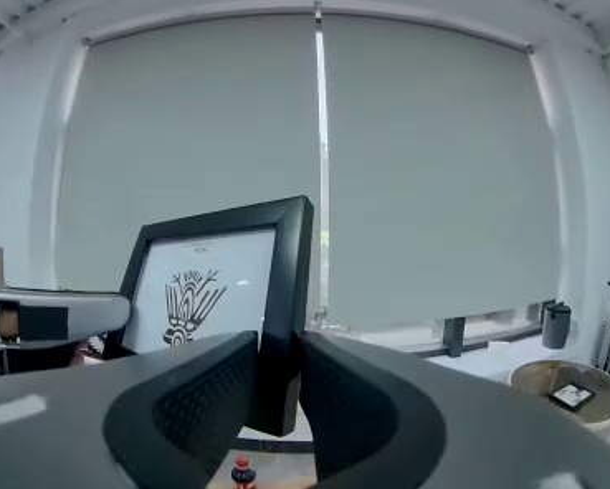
The distance between the lens and the surface at (450, 128) is 129 centimeters.
Of the two, the surface at (101, 32) and the surface at (189, 278), the farther is the surface at (101, 32).
From the lens, the surface at (493, 283) is about 136 centimeters away.
Between the surface at (73, 217) and the surface at (142, 284), the one more in the foreground is the surface at (142, 284).
